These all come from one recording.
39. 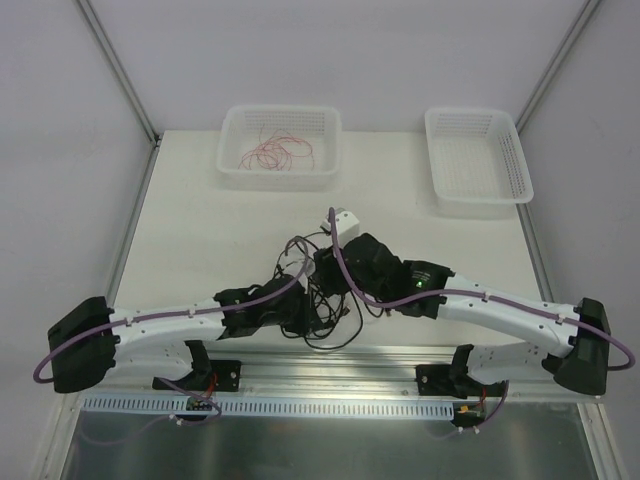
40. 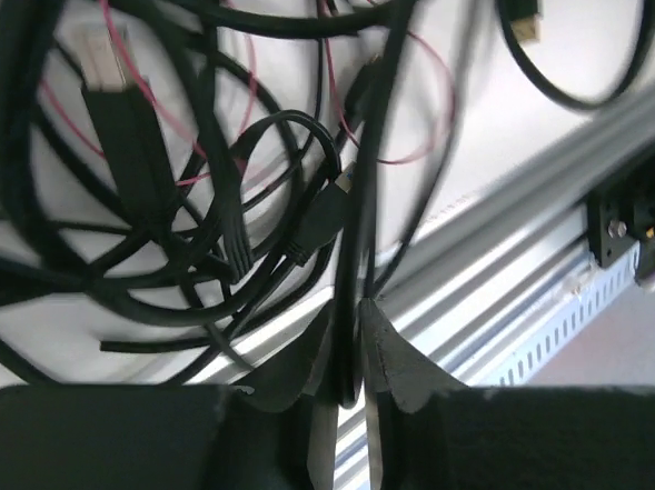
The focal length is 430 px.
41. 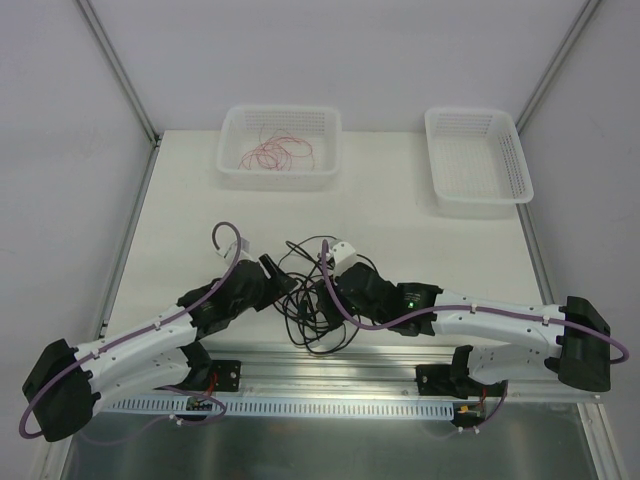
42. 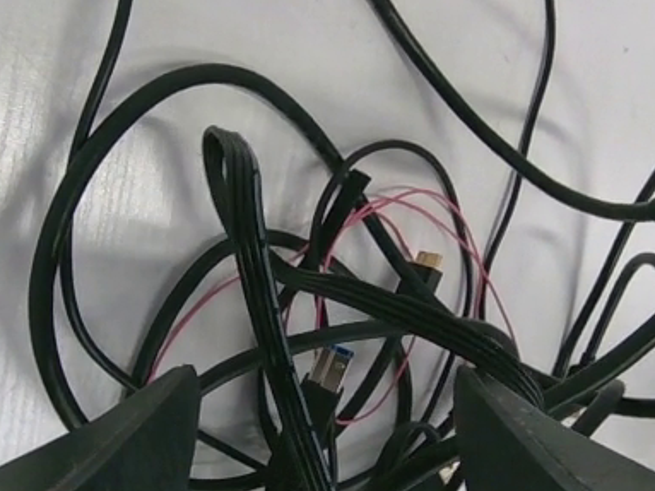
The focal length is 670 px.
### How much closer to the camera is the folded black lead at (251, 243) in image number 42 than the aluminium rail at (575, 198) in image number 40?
6.1 in

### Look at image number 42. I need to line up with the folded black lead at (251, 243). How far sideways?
left by 0.5 in

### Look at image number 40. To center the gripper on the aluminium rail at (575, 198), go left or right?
right

